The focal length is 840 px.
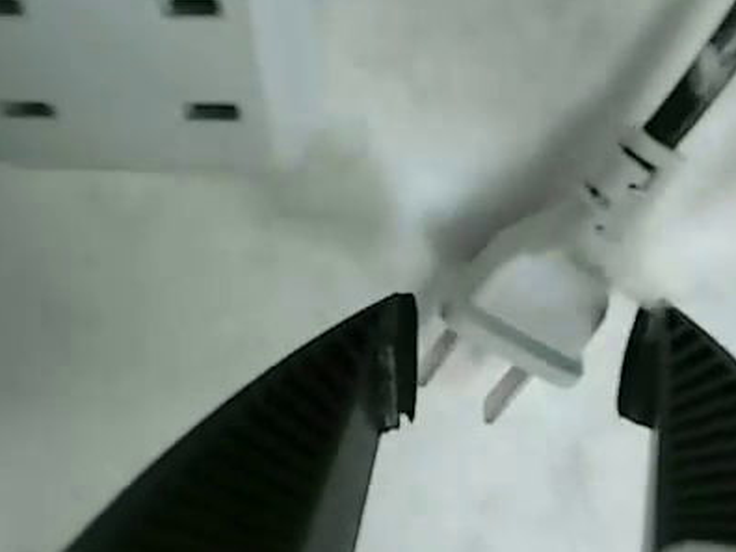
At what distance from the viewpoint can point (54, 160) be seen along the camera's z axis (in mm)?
129

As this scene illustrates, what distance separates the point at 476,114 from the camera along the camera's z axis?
123mm

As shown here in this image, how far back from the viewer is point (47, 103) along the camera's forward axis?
0.12 metres

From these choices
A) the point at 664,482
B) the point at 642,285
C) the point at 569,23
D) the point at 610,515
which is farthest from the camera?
the point at 610,515

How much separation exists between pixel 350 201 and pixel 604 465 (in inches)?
2.78

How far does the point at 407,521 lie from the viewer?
17.1 cm

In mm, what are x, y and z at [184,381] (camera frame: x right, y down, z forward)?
(-32, 19, 157)

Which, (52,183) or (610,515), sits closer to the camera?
(52,183)

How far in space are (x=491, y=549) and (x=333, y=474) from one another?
0.275ft

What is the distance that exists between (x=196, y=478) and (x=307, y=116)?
5.4 centimetres

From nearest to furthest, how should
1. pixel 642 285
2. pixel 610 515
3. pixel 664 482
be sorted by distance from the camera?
pixel 664 482 < pixel 642 285 < pixel 610 515

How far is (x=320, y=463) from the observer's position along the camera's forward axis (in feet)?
0.33

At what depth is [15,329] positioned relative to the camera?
0.507ft

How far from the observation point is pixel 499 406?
0.500 feet

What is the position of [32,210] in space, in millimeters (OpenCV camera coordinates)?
(-53, -11, 141)

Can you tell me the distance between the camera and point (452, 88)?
121 millimetres

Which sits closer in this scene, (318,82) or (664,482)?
(664,482)

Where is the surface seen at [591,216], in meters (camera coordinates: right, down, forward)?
(0.035, -0.009, 0.129)

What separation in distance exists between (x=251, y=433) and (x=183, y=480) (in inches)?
0.41

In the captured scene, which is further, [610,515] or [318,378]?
[610,515]

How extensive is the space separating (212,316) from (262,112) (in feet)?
0.15

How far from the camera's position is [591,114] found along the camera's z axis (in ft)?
0.40
